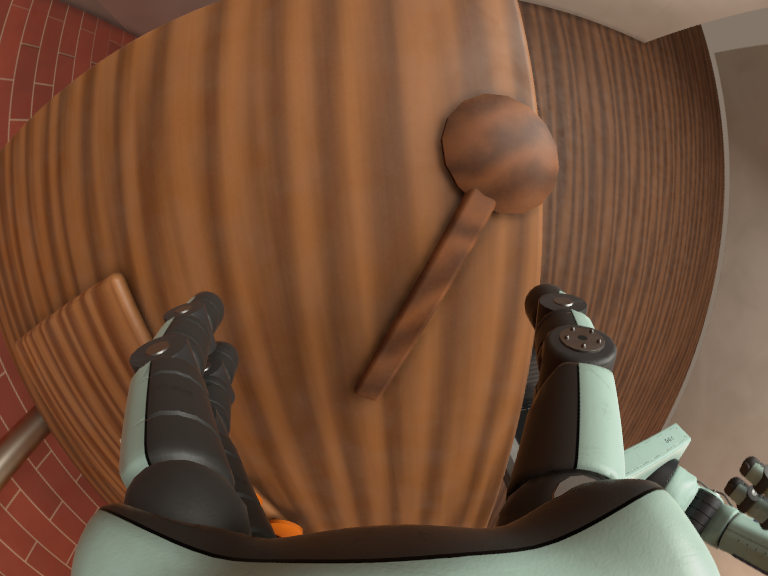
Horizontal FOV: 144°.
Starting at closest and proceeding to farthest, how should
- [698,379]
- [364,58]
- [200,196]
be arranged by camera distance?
[364,58] < [200,196] < [698,379]

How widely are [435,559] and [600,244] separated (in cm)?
153.0

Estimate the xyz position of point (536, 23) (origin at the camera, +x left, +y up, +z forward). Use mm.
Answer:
(-646, 1120, 828)

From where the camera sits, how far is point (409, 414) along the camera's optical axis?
0.273 m

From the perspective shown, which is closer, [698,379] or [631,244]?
[631,244]

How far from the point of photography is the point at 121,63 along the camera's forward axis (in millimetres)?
149

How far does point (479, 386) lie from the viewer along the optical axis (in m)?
0.266

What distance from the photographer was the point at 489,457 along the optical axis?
30.4 cm

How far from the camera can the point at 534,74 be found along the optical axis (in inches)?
35.99

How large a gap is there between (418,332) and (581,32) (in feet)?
5.229

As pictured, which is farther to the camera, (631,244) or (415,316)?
(631,244)

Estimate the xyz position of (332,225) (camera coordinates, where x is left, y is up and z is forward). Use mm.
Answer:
(37, 45, 214)

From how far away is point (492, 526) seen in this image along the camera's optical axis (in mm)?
1915

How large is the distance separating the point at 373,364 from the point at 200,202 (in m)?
0.191

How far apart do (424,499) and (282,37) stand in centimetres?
50.4

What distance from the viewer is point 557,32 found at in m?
0.836

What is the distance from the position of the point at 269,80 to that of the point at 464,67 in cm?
14.3

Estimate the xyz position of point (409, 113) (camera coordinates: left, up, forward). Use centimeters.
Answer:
(-1.8, 12.2, 19.0)

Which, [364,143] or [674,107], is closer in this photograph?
[364,143]

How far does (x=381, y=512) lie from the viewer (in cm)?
33.4

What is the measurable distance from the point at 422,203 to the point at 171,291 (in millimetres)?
224

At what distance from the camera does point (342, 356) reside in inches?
9.79

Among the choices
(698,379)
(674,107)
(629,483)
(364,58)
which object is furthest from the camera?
(698,379)
